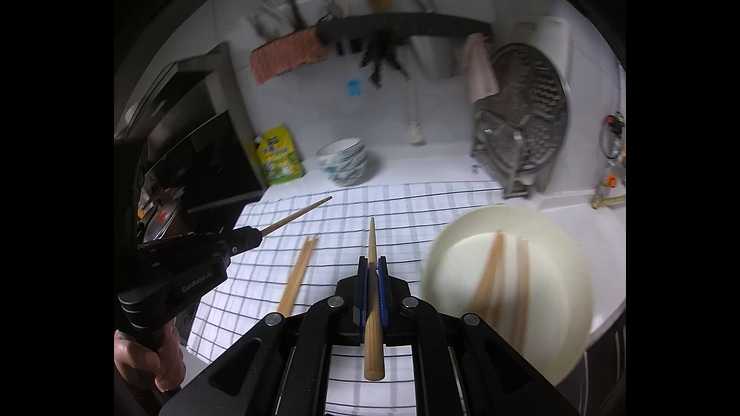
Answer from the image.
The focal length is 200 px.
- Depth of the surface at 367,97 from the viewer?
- 44.9 cm.
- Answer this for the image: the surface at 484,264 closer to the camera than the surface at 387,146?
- Yes.
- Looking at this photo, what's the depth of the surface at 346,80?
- 41.5 cm.
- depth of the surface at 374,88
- 43.1 cm.
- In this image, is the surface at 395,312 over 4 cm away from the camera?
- Yes.
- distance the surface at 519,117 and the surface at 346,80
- 42.4 cm.
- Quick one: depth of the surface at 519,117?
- 29.2 cm.
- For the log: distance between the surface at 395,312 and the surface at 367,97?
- 51.7 cm.
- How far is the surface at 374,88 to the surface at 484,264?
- 47.3 cm.
